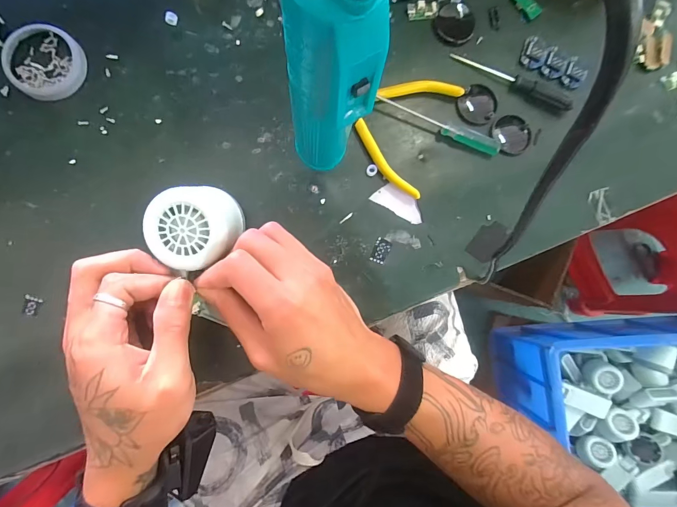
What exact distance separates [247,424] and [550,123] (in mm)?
490

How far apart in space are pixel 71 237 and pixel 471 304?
43.82 inches

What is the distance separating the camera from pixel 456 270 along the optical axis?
322mm

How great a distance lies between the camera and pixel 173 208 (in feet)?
0.809

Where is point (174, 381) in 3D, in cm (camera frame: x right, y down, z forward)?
(-10.5, 8.2, 23.5)

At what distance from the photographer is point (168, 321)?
24.2 cm

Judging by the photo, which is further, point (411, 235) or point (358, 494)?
point (358, 494)

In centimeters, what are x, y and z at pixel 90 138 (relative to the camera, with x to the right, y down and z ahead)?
(-20.5, -9.5, 30.2)

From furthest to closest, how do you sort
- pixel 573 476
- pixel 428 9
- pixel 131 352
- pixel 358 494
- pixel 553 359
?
1. pixel 553 359
2. pixel 358 494
3. pixel 428 9
4. pixel 573 476
5. pixel 131 352

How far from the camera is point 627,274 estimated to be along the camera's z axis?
3.771 feet

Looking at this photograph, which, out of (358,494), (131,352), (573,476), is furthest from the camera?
(358,494)

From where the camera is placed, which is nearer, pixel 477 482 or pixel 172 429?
pixel 172 429

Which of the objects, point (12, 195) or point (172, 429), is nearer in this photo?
point (172, 429)

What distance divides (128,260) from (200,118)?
0.137 m

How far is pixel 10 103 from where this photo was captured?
0.970 ft

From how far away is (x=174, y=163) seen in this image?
308mm

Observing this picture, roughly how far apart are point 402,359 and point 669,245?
3.065 feet

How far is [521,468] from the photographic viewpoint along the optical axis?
29.0 centimetres

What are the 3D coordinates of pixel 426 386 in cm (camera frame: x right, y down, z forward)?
(6.9, 10.3, 28.2)

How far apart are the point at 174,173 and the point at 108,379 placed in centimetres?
16.9

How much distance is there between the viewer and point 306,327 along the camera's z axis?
0.231 m

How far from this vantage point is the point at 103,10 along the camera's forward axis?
1.003ft

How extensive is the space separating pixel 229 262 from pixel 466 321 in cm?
110.4
